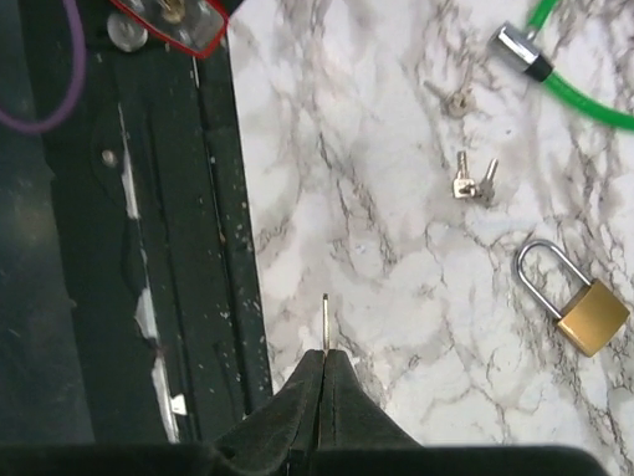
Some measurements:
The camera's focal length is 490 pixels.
Not the length, the width: how wide is the brass padlock at (594, 316)? Reply in plain English.

The width across the brass padlock at (594, 316) works out to 4.7 cm.

How long is the brass padlock at (594, 316), measured along its longest visible side? Reply in plain English.

The estimated length of the brass padlock at (594, 316) is 11.4 cm.

